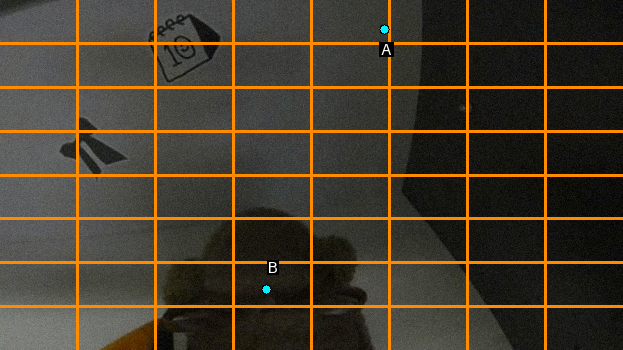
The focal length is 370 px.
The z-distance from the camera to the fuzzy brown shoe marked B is 125 mm.
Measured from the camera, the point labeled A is 224 mm away.
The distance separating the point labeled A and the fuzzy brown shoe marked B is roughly 196 mm.
